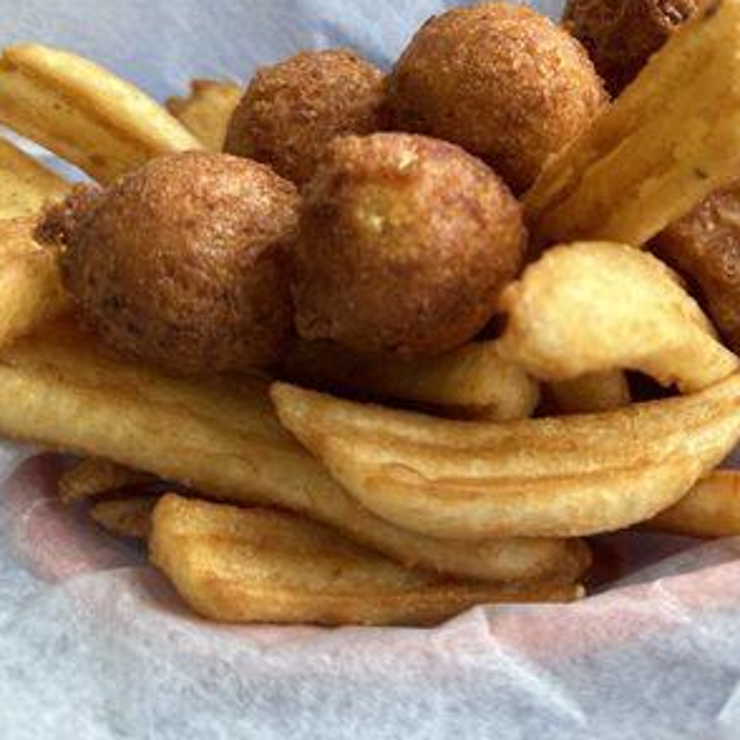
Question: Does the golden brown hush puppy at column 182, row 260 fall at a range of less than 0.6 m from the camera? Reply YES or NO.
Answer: YES

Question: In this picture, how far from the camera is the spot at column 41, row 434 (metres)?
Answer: 0.332 m

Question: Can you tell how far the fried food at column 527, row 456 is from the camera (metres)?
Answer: 0.316 m

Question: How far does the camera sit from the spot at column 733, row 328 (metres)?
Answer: 0.354 m

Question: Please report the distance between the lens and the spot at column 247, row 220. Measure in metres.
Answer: 0.331 m

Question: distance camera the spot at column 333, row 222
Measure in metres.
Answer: 0.312 m

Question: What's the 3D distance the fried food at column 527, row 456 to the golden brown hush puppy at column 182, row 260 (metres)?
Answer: 0.066 m

